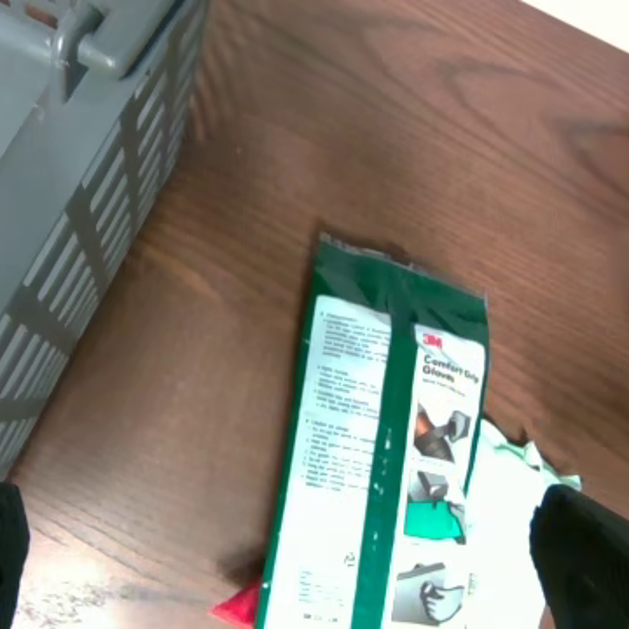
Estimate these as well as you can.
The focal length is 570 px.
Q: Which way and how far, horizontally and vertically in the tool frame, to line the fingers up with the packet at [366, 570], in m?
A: 0.053 m to the right; 0.204 m down
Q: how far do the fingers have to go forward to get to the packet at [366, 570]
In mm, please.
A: 158 mm
